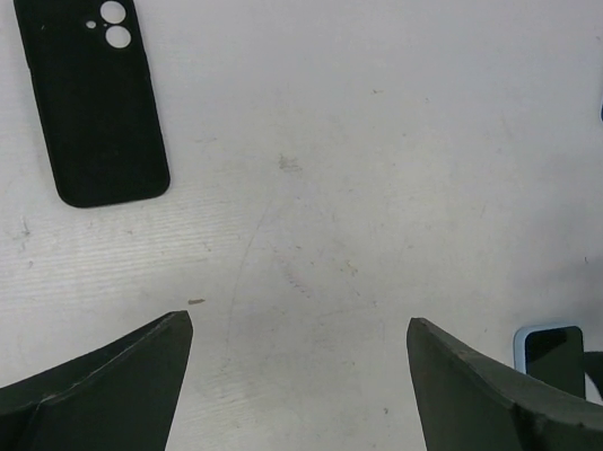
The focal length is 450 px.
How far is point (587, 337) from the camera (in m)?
0.444
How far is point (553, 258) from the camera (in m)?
0.430
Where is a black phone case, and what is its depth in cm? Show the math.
Position in the image: (94, 100)
Edge pixels: (38, 109), (151, 83)
Size in the image = sqrt((151 - 38)**2 + (109 - 83)**2) = 116 px
True size ~ 7.8 cm
Depth = focal length * true size / size in the image = 450 * 7.8 / 116 = 30.3 cm
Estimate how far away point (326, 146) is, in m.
0.363
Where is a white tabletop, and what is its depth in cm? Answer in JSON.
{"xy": [404, 170], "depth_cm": 38.4}
